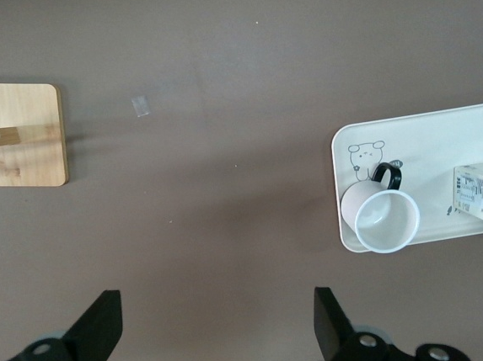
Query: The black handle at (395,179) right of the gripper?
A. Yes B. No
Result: A. Yes
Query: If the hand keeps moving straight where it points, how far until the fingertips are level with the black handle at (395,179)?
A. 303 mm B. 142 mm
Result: A. 303 mm
